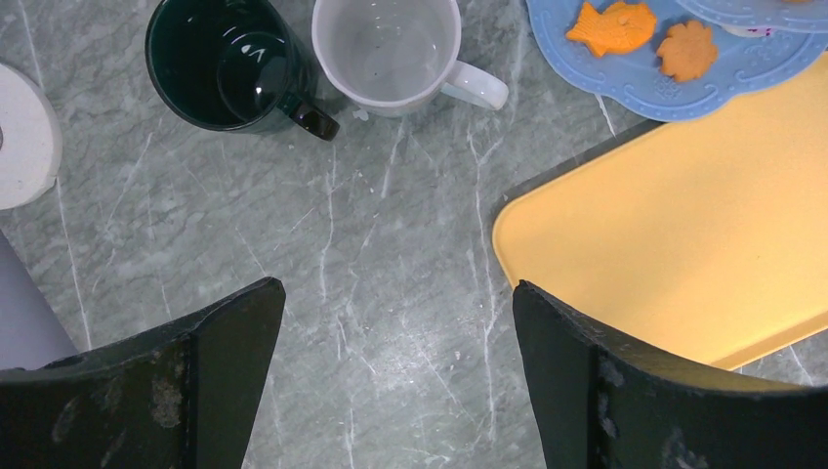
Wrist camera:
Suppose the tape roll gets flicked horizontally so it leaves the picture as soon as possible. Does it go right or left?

Left.

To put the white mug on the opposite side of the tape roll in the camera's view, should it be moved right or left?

Left.

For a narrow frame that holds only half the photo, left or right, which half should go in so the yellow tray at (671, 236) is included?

Right.

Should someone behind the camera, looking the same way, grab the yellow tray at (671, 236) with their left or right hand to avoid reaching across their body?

Right.

